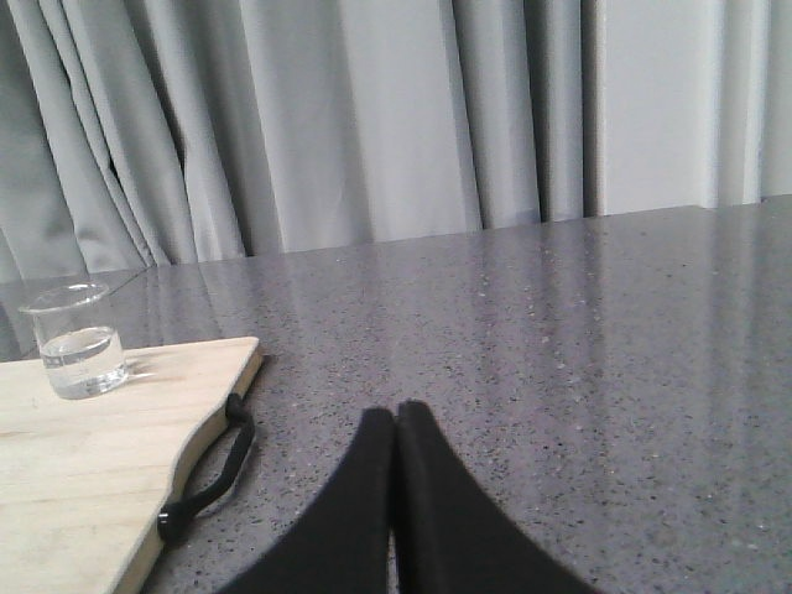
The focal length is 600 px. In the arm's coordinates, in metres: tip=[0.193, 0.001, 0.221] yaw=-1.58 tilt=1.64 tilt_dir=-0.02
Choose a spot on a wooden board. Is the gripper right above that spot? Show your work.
Wooden board: at (92, 467)
Spot straight below the gripper: below the image
Offset right in the image ≈ -0.167 m
Offset up in the image ≈ 0.160 m
Image right, in the arm's axes = (cos(yaw), sin(yaw)) = (cos(-1.58), sin(-1.58)) = (-0.009, -1.000)
Image up, in the arm's axes = (-sin(yaw), cos(yaw)) = (1.000, -0.009)
Move = offset right × image right + offset up × image up = -0.167 × (-0.009, -1.000) + 0.160 × (1.000, -0.009) = (0.162, 0.166) m
New position = tip + move = (0.193, 0.001) + (0.162, 0.166) = (0.355, 0.167) m
Length of the move = √(0.162² + 0.166²) = 0.232 m
Lined up (within 0.02 m)? 0.232 ≥ 0.02, so no
